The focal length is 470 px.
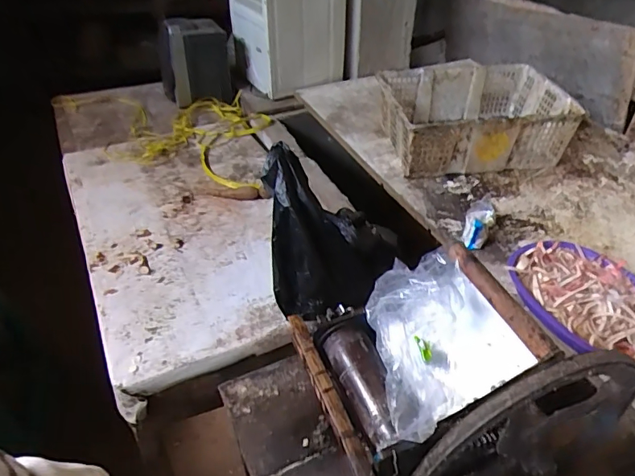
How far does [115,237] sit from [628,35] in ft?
4.819

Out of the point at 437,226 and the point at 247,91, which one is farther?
the point at 247,91

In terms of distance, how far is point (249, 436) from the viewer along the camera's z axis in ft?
2.394

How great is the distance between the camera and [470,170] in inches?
48.95

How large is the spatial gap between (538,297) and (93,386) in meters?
1.350

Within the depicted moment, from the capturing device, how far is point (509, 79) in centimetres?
143.5

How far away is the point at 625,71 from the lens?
137.9 cm

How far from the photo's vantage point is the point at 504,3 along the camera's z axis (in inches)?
67.21

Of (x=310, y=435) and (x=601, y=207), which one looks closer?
(x=310, y=435)

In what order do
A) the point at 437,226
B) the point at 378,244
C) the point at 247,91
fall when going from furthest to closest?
the point at 247,91 > the point at 437,226 > the point at 378,244

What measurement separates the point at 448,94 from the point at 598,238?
0.599 m

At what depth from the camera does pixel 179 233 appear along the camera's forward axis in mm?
1112

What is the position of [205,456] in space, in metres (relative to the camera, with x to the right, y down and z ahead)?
(-0.320, 0.625, 1.350)

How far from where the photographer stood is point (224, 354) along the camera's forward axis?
862mm

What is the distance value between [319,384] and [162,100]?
139.8cm

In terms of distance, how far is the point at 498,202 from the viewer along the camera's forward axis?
45.65 inches

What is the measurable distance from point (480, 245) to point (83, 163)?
1.104m

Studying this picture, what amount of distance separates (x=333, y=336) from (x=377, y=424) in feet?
0.389

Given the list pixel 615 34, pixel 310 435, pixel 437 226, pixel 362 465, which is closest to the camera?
pixel 362 465

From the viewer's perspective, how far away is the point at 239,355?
2.864 ft

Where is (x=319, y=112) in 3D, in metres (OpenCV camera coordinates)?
(0.008, -0.410, 1.545)

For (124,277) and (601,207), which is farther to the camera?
(601,207)

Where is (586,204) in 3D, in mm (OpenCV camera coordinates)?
(658, -82, 1153)
